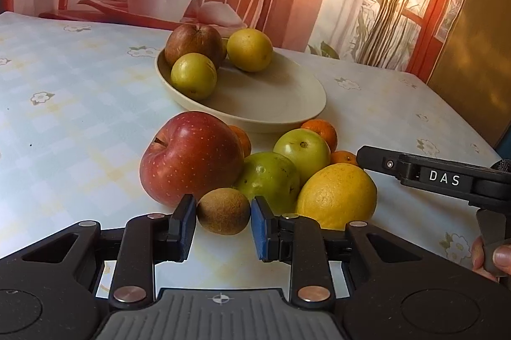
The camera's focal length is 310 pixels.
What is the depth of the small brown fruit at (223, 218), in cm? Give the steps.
Real span: about 2.3 cm
Edges: (223, 188), (223, 235)
Span in the image = 235 - 188 = 47 px
Distance = focal length * real span / span in the image = 310 * 2.3 / 47 = 15.2 cm
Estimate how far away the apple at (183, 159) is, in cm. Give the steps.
Real span: about 6.6 cm
Edges: (140, 178), (236, 136)
Span in the image = sqrt((236 - 140)^2 + (178 - 136)^2) = 105 px
Distance = focal length * real span / span in the image = 310 * 6.6 / 105 = 19.5 cm
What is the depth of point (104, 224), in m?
0.189
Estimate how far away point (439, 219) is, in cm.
25.0
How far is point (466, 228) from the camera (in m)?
0.242
